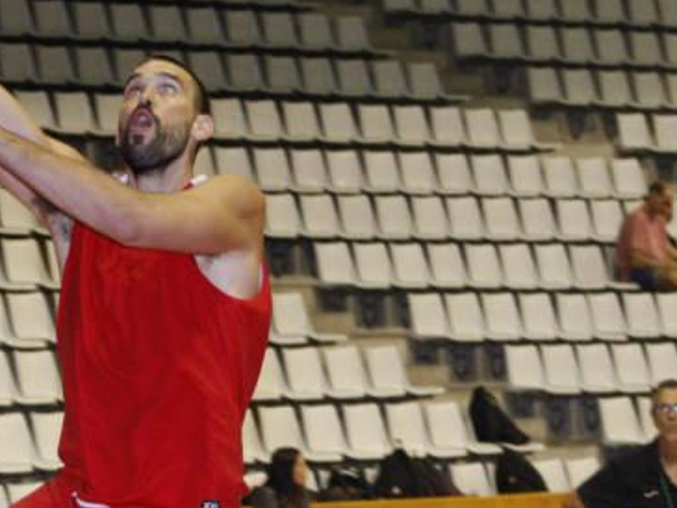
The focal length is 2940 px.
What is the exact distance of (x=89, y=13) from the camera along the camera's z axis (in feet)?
72.3

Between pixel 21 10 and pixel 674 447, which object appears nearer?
pixel 674 447

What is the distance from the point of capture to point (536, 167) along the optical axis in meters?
23.0

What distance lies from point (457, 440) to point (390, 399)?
550 mm

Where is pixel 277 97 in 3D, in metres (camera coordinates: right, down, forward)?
(-0.47, -1.19, 22.41)

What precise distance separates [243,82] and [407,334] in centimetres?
271

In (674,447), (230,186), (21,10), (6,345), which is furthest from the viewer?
(21,10)

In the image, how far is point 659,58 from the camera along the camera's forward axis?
2575 centimetres

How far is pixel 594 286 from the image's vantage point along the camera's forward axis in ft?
72.6

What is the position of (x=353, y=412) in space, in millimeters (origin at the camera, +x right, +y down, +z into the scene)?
(96, 1029, 19091)

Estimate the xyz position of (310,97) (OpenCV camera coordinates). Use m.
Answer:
(-0.22, -1.21, 22.77)

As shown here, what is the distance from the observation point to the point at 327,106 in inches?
886

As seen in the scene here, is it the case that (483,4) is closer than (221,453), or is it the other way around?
(221,453)

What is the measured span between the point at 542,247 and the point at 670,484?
11091 mm

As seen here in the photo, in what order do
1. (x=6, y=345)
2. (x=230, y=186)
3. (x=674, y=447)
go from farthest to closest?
(x=6, y=345)
(x=674, y=447)
(x=230, y=186)

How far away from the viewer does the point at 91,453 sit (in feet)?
19.4

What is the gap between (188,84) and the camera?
5.96 meters

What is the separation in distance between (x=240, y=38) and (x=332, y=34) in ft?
4.46

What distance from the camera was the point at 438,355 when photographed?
20.8 metres

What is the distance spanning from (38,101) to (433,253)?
3.17 m

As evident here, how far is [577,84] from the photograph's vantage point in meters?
24.8

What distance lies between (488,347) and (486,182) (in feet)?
7.12
